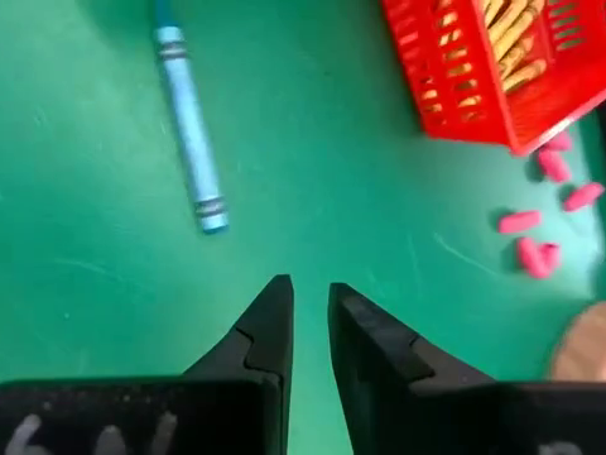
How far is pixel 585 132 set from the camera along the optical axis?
308 mm

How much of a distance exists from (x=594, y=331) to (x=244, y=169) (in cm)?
28.2

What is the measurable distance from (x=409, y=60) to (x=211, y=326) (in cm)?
16.6

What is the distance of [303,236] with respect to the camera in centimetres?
19.9

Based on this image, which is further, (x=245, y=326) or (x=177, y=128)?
(x=177, y=128)

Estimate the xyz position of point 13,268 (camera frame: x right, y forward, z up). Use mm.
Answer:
(-104, 140, -15)

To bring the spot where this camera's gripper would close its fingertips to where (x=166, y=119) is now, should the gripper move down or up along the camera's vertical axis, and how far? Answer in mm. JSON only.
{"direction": "up", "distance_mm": 63}

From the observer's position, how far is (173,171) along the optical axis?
6.61 inches

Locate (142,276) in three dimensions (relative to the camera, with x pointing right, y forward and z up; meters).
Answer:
(-0.065, 0.162, -0.020)

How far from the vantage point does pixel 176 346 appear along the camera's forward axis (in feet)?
0.555

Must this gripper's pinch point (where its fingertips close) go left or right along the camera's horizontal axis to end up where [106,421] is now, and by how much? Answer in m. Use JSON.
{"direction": "left", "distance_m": 0.023}

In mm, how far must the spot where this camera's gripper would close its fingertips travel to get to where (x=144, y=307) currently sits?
88

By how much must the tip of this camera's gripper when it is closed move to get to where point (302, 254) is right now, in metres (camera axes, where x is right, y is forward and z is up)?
(-0.005, 0.089, 0.006)

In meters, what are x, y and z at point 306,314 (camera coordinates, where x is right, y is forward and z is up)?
(0.001, 0.200, -0.042)

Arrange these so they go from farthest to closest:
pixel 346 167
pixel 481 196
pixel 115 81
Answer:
pixel 481 196 → pixel 346 167 → pixel 115 81

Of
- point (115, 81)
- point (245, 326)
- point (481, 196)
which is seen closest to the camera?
point (245, 326)

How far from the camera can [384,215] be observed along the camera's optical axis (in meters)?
0.224

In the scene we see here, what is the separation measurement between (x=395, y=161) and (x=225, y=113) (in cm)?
9.8

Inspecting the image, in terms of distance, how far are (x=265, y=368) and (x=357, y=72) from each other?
18.2 centimetres

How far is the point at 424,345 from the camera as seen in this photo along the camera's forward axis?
0.071 metres

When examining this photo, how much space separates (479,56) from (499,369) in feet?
0.651

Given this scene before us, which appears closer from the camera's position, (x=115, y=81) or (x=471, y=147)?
(x=115, y=81)

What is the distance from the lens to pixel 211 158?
174mm

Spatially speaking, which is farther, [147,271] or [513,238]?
[513,238]

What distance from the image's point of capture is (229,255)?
0.180 metres

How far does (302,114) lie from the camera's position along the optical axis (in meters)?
0.196

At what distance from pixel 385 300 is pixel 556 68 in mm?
194
